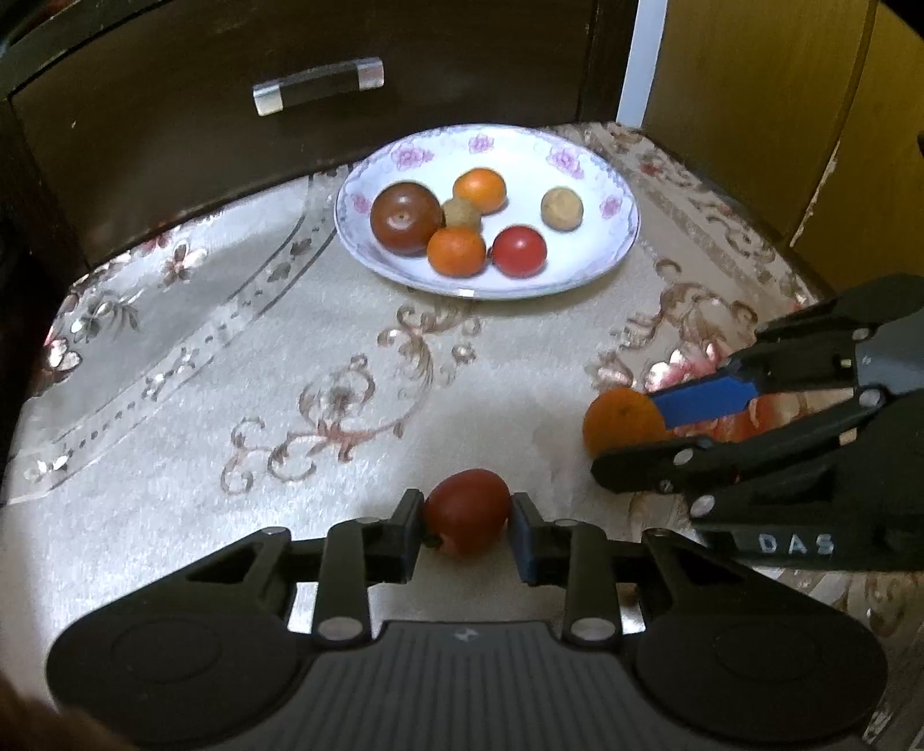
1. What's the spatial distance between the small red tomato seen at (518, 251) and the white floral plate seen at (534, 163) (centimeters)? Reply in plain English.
Straight line: 12 cm.
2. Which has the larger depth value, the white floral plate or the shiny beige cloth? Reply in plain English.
The white floral plate sits farther back.
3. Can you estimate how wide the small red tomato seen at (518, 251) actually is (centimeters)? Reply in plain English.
Looks like 3 cm.
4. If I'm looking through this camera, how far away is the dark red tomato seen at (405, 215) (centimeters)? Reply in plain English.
The camera is 21 cm from the dark red tomato seen at (405, 215).
